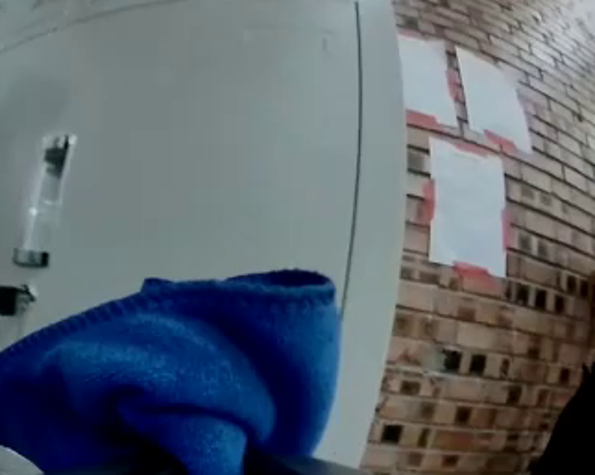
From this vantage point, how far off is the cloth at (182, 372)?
70mm
